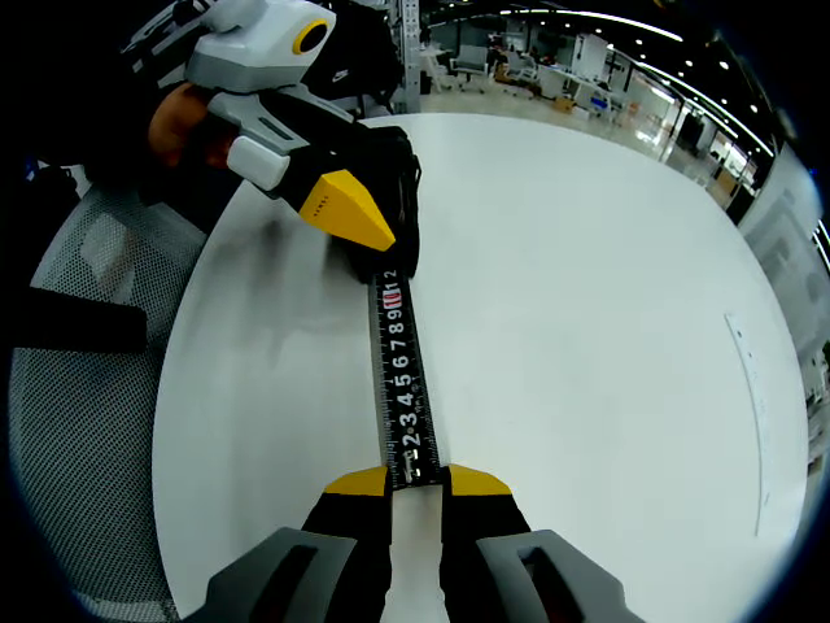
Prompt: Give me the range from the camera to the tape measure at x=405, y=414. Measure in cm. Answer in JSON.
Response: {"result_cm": 12.0}

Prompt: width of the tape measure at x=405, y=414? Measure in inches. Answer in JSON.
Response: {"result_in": 0.9}

